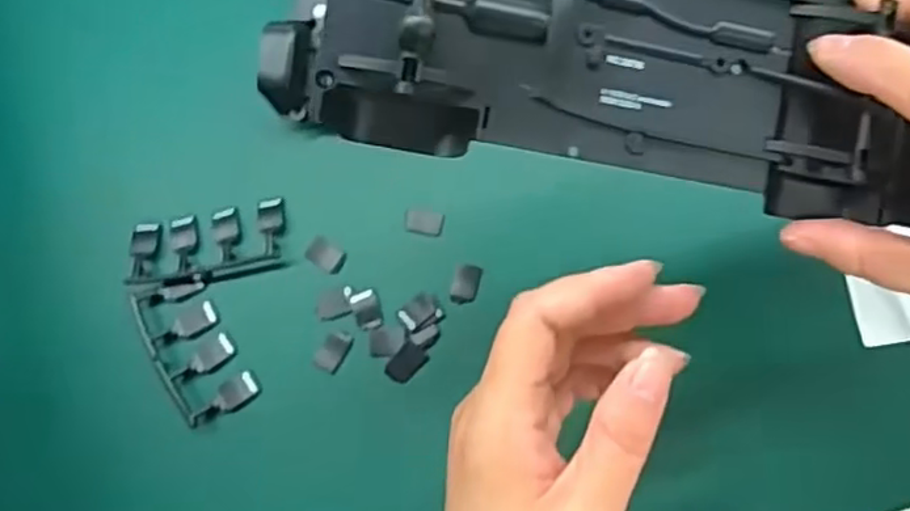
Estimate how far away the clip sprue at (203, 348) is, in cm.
33.6
